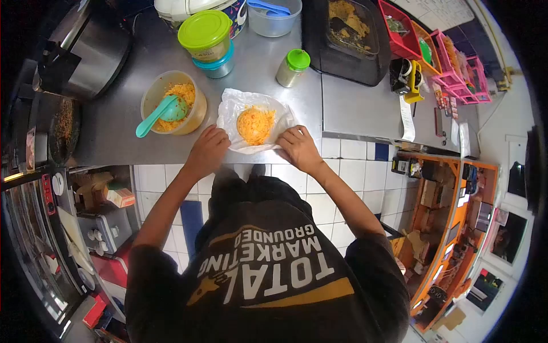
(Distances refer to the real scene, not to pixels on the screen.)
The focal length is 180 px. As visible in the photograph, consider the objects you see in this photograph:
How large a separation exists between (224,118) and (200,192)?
35.93 inches

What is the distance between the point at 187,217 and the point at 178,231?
16.1cm

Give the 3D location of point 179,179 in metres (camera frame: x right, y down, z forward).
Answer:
(-0.216, 0.021, 0.385)

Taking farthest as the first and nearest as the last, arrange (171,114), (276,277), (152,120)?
(171,114)
(152,120)
(276,277)

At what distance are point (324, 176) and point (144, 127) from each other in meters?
0.46

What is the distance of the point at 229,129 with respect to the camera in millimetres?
487

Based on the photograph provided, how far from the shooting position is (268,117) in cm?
50.0

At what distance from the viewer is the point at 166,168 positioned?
3.951 feet

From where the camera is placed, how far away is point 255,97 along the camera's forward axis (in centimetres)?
47.7

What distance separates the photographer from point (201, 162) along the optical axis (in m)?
0.40

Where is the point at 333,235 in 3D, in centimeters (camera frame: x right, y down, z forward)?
(56.8, 57.3, 143.4)

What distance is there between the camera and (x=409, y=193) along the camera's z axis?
53.58 inches

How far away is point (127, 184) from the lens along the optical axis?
1.00m

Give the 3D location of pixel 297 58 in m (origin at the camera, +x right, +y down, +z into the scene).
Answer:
(0.066, -0.266, 0.352)

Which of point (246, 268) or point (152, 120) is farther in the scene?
point (152, 120)

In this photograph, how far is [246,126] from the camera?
0.47 m

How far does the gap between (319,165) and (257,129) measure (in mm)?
192

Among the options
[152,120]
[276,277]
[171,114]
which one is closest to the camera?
[276,277]

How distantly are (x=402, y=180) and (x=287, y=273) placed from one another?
5.904ft

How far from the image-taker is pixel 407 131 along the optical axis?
0.55 metres

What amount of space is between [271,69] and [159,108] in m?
0.41
